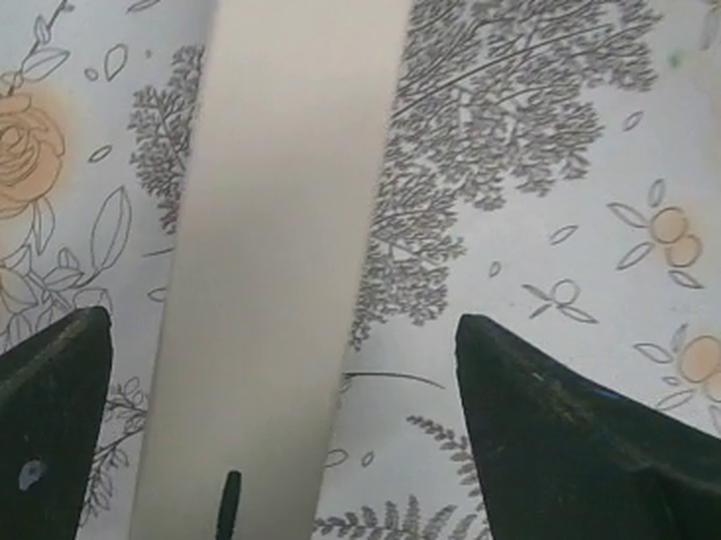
Give the depth of point (x=592, y=387) relative to the camera. Use centimeters. Roughly is fine.
11
Report the point-to-point distance between point (x=692, y=472) and point (x=352, y=230). Use centimeters. Roughly is fine.
7
Let me know the depth of point (x=519, y=10). Use centimeters. Roughly is fine.
19
am i right that point (x=266, y=93) is further from camera than point (x=692, y=472)
Yes
